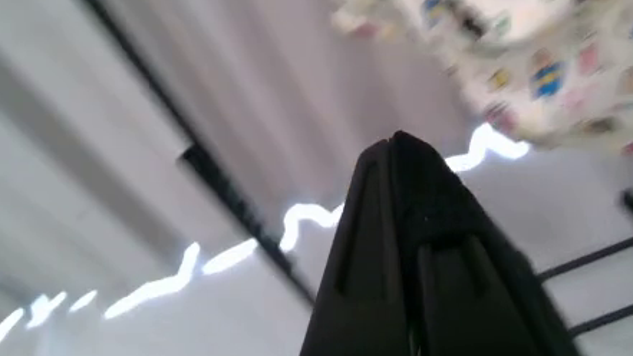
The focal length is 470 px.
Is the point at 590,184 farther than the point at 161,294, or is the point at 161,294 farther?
the point at 161,294

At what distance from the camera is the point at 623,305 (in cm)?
95.9

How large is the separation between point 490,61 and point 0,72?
3.216 feet

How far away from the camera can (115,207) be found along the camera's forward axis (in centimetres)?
129.0

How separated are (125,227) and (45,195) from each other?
0.212 meters

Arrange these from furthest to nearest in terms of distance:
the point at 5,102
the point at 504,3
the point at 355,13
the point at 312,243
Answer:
the point at 312,243
the point at 5,102
the point at 355,13
the point at 504,3

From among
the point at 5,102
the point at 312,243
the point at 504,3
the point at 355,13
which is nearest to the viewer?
the point at 504,3

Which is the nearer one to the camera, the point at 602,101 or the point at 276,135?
the point at 602,101

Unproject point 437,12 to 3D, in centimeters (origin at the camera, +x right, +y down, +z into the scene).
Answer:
(14.2, -19.7, 54.4)

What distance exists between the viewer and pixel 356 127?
3.921 ft

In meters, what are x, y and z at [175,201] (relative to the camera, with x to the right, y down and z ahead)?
(-0.383, 0.064, 1.302)

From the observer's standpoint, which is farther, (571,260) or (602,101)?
(571,260)

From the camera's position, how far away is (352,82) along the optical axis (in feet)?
3.597

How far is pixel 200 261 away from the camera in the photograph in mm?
1453

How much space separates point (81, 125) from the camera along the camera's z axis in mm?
1117

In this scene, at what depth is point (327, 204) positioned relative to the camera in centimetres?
139.8

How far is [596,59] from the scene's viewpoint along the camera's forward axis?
45.3cm

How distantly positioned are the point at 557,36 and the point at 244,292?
1082 mm

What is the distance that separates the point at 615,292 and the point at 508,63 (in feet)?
2.354

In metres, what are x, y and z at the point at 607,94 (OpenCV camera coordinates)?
(0.304, -0.088, 0.467)

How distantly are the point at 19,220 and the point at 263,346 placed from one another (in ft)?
2.359

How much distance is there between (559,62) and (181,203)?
1049 millimetres

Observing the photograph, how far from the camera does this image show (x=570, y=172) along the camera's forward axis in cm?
120.1
